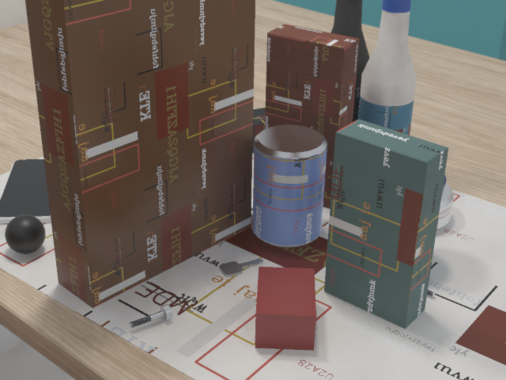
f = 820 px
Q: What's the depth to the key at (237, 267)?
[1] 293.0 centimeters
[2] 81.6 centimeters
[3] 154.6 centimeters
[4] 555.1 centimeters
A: 2
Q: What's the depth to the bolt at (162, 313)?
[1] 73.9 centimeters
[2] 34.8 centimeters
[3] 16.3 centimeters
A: 1
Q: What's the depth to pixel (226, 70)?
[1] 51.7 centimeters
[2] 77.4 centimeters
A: 2
